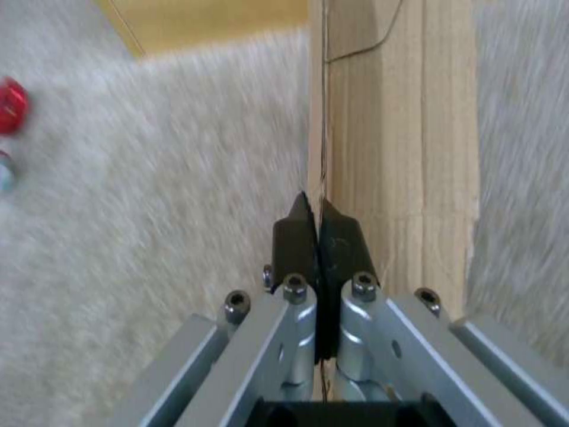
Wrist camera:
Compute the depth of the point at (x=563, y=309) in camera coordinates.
16.8 cm

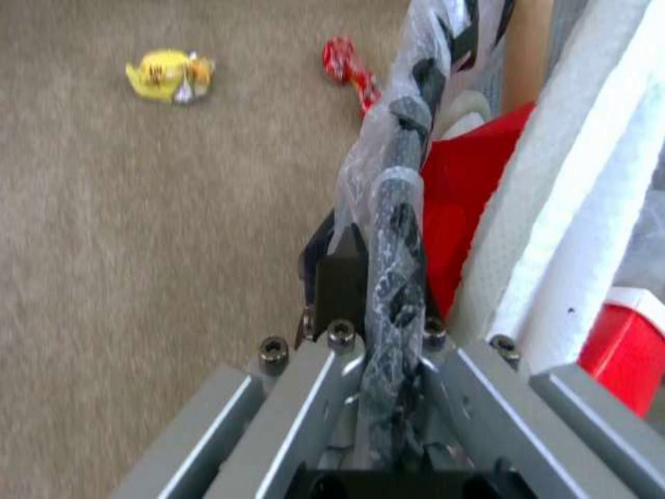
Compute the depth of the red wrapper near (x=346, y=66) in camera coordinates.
49.9 cm

